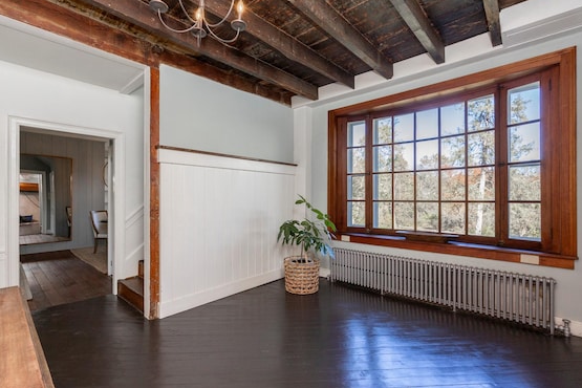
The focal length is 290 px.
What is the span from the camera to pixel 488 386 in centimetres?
189

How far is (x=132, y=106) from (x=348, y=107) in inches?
112

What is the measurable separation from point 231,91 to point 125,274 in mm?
2654

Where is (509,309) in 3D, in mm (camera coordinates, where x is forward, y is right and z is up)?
(2790, 2028, -1084)

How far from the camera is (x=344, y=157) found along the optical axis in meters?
4.23

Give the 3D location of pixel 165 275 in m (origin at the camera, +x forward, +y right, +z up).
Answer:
(2.83, -1.27, -0.82)

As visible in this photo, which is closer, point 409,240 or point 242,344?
point 242,344

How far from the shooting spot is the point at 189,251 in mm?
3045

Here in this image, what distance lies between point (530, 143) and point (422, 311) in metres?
1.97

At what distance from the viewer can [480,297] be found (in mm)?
2931

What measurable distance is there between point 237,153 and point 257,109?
73 centimetres

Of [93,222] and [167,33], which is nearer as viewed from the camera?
[167,33]

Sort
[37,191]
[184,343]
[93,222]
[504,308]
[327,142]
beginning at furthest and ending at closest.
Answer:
[37,191] → [93,222] → [327,142] → [504,308] → [184,343]

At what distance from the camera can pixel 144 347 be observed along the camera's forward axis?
2.25 metres

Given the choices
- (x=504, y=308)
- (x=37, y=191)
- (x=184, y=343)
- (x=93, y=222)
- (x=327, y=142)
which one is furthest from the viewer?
(x=37, y=191)

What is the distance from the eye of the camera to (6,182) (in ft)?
8.83

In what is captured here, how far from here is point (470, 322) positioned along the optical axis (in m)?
2.84

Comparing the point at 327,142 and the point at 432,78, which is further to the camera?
the point at 327,142

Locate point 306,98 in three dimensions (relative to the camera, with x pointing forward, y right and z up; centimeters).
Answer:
(417, 21, 137)

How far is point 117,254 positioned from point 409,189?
3.74 metres

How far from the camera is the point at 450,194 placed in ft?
11.2

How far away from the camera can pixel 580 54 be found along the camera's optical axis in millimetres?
2584

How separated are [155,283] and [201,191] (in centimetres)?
106
